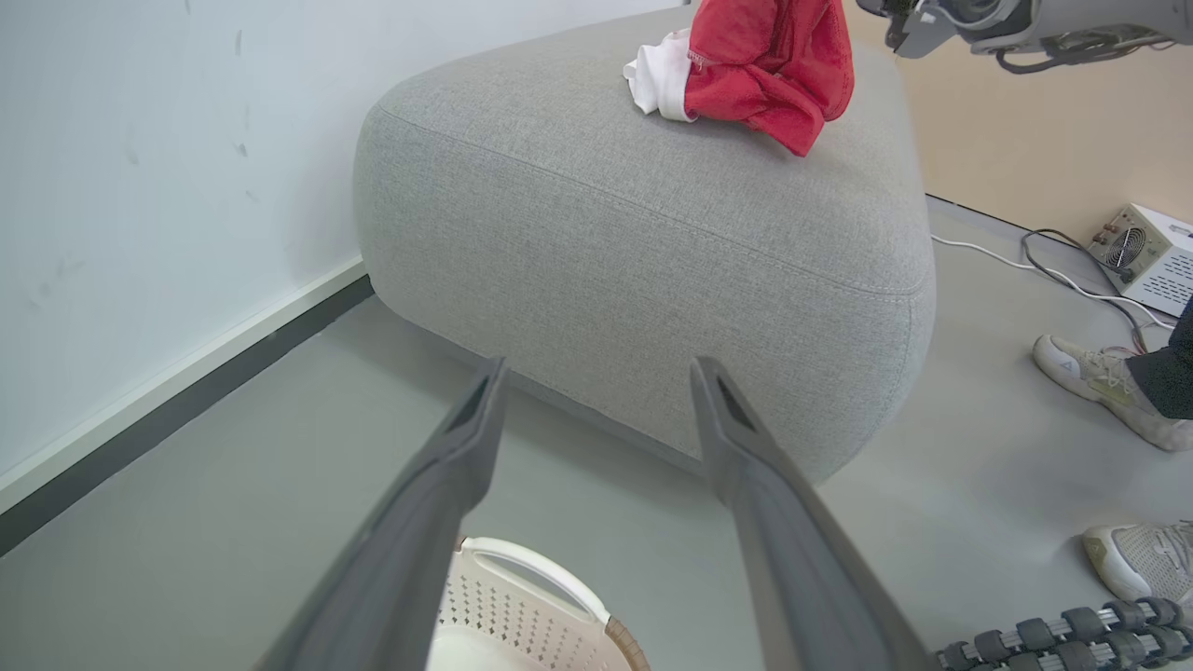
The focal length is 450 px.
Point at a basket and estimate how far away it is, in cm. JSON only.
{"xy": [511, 627], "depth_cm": 35.5}
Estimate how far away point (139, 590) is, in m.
0.37
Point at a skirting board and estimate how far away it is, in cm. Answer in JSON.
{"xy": [188, 374], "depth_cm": 45.7}
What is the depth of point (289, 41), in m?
0.42
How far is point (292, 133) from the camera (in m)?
0.47
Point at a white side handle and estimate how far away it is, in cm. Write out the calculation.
Position in the image: (499, 548)
Opposite edges: (474, 537), (604, 607)
Size in pixels = √((604 − 474)² + (607 − 537)²) = 148 px
True size ≈ 10.2 cm
Depth = focal length × true size ÷ size in pixels = 450 × 10.2 ÷ 148 = 31.0 cm
